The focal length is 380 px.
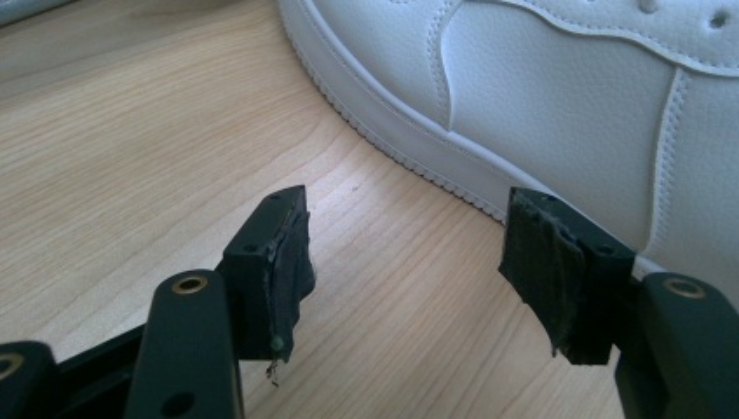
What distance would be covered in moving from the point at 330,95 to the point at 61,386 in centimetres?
14.4

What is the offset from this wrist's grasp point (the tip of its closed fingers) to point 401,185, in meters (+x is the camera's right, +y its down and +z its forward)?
(0.004, -0.017, 0.054)

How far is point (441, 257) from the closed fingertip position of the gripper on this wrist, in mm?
50

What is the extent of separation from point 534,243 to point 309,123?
0.378ft

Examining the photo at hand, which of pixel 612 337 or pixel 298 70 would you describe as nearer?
pixel 612 337

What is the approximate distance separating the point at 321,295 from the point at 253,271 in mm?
71

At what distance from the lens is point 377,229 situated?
6.12 inches

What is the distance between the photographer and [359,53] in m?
0.151

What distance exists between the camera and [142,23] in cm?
17.3

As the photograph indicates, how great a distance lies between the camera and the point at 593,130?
0.120 m

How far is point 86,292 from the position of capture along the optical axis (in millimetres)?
122

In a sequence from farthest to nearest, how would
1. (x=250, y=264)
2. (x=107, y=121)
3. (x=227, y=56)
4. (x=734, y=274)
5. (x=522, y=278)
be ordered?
(x=227, y=56), (x=107, y=121), (x=734, y=274), (x=522, y=278), (x=250, y=264)

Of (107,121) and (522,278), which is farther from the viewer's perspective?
(107,121)

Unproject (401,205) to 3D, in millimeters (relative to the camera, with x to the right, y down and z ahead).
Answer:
(15, -1, 163)

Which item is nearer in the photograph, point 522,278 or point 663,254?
point 522,278

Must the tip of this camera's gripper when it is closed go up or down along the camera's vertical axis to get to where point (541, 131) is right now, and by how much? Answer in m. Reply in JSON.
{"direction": "up", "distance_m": 0.033}

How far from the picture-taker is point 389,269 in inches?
5.88

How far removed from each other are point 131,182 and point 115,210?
0.039 feet

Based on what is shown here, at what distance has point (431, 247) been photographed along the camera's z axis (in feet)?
0.517

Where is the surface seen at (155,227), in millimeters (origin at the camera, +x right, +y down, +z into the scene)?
(-77, 7, 136)

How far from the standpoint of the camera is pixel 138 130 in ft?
0.493

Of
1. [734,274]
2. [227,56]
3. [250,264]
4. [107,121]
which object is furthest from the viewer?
[227,56]

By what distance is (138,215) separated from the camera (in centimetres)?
13.6

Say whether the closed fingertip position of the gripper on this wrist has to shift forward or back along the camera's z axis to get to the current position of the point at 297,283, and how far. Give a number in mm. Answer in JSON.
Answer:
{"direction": "back", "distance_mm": 24}

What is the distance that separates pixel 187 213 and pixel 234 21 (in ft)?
0.344

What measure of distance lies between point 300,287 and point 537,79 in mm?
101

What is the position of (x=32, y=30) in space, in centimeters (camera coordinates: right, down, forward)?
(-14.2, -7.5, 15.9)
